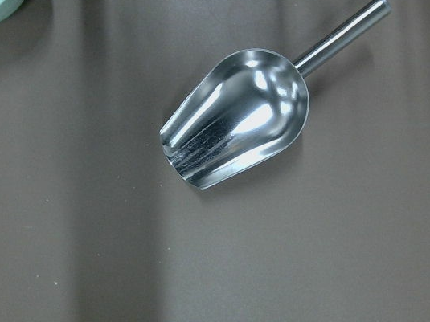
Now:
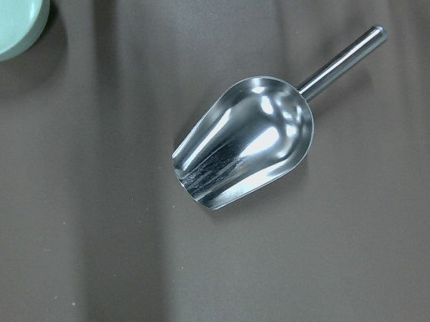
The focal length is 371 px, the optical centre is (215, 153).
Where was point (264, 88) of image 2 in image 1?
[258, 62]
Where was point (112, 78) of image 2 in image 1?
[99, 49]
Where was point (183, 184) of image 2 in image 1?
[171, 161]
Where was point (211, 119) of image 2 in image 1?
[202, 93]
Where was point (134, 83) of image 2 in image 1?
[122, 55]
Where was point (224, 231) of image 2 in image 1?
[213, 212]
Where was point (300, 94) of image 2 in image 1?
[296, 69]
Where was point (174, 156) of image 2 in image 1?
[162, 132]
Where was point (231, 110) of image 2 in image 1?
[222, 85]
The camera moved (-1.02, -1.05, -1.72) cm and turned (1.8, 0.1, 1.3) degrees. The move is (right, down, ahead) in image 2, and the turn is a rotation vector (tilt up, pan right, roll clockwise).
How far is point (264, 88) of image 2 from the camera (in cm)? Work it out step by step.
Same point in image 1: (258, 62)
Lens distortion: small
Without the rotation = (258, 62) rotated by (-1.8, -0.1, -1.3) degrees = (255, 73)
Shift in y = 73 - 88 = -15 px
Pixels from centre = 73 - 153 = -80 px
Depth = (focal length * move down - pixels from centre * move ahead) / shift = (371 * (-1.05) - (-80) * (-1.72)) / (-15) = (-389.55 - 137.6) / (-15) = -527.15 / (-15) = 35.1 cm
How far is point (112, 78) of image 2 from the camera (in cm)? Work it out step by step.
Same point in image 1: (99, 49)
Lens distortion: small
Without the rotation = (99, 49) rotated by (-1.8, -0.1, -1.3) degrees = (97, 64)
Shift in x = 97 - 112 = -15 px
Pixels from centre = 97 - 215 = -118 px
Depth = (focal length * move right - pixels from centre * move ahead) / shift = (371 * (-1.02) - (-118) * (-1.72)) / (-15) = (-378.42 - 202.96) / (-15) = -581.38 / (-15) = 38.8 cm
